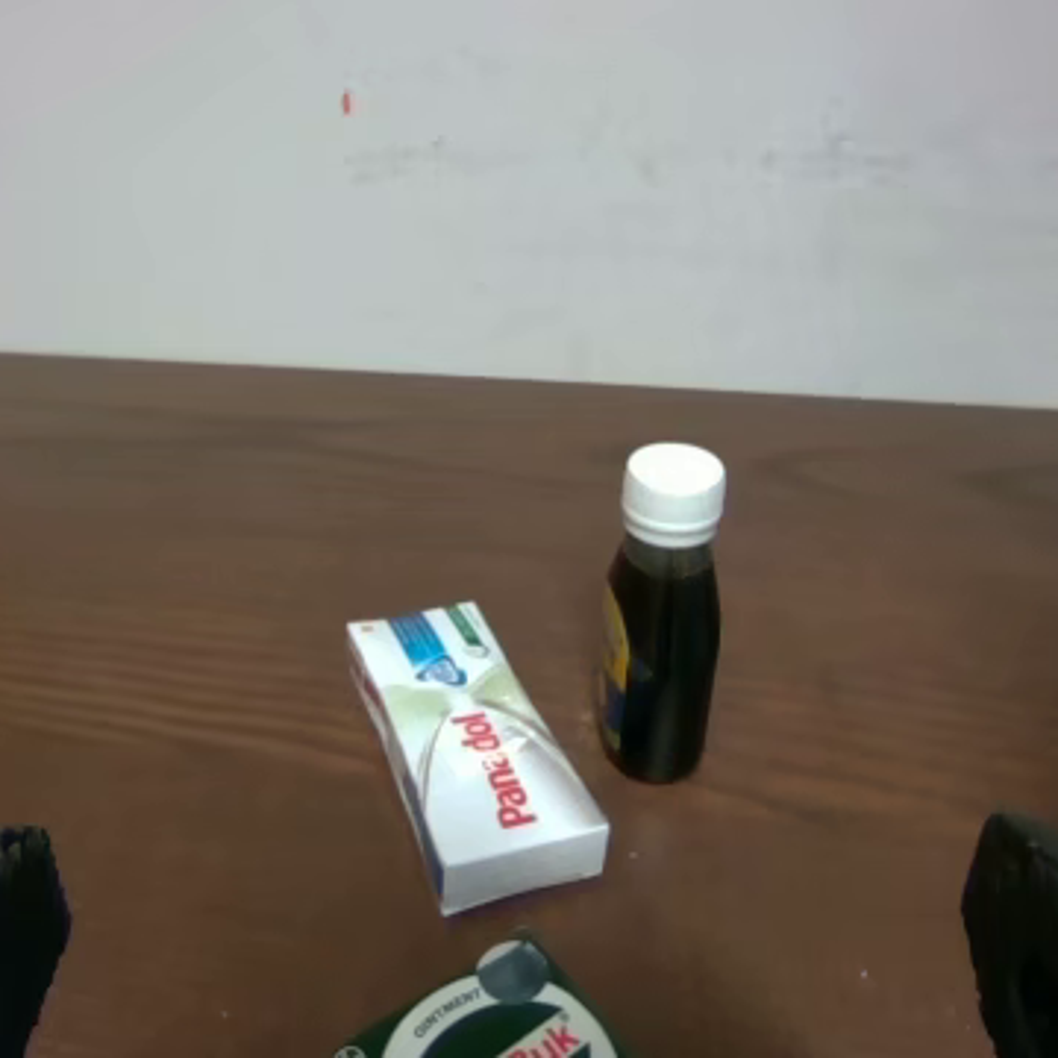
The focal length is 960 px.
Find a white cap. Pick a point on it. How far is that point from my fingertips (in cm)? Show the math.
Where the fingertips would meet: pixel (483, 870), depth ≈ 9.5 cm
White cap: pixel (677, 474), depth ≈ 27.6 cm
Ahead = object depth - fingertip depth = 27.6 - 9.5 = 18.1 cm
Right of the fingertips ≈ 5.4 cm
Down from the fingertips ≈ -5.0 cm
Total distance = √(ahead² + right² + down²) = √(18.1² + 5.4² + (-5.0)²) = 19.5 cm
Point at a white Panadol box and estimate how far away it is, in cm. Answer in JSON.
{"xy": [501, 806], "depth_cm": 27.7}
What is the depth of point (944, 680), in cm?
36.9
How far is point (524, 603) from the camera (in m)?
0.411
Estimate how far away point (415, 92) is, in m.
0.512
